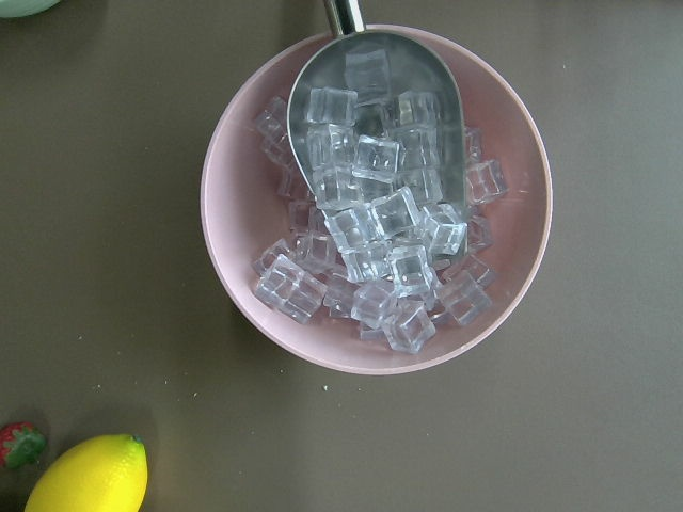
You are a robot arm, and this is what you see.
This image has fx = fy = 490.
Distance of point column 83, row 348 from the lens in mm? Tell me briefly. Answer: 375 millimeters.
I'm wondering how far point column 379, row 212 is from point column 363, row 213. In mm, please. Tell me briefly. Answer: Best guess: 9 millimeters.
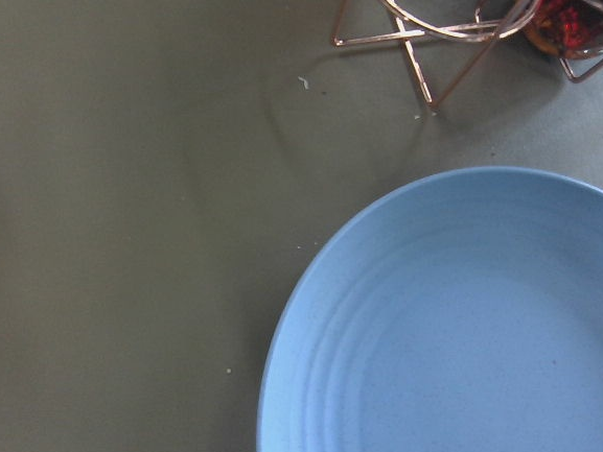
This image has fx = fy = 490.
Distance of point column 465, row 362 from the lens in mm? Tell me briefly. Answer: 222 millimeters.
I'm wondering how far point column 465, row 362 is from point column 402, row 293. In mm, please. Tell me briefly. Answer: Best guess: 42 millimeters.
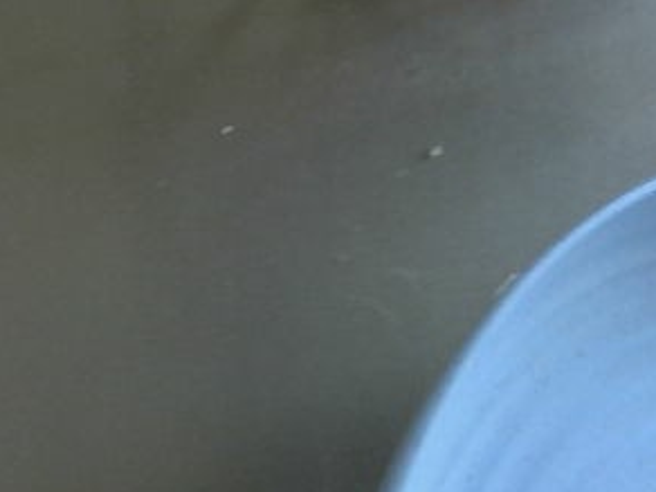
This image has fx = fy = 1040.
Distance of point column 360, row 3 from the lens in mm? Tell me briefly. Answer: 242 millimeters.
I'm wondering how far point column 360, row 3 is from point column 266, row 88. In mm, please. Tell me briefly. Answer: Best guess: 32 millimeters.
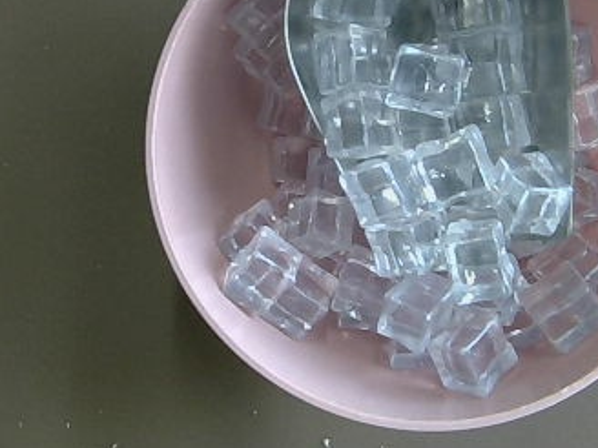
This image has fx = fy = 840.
Distance of point column 394, row 439 from the lens in mm? Tell me briefly. Answer: 396 millimeters.
I'm wondering how far point column 502, row 215 is from point column 128, row 366. In mm, please. Tell me briefly. Answer: Best guess: 193 millimeters.
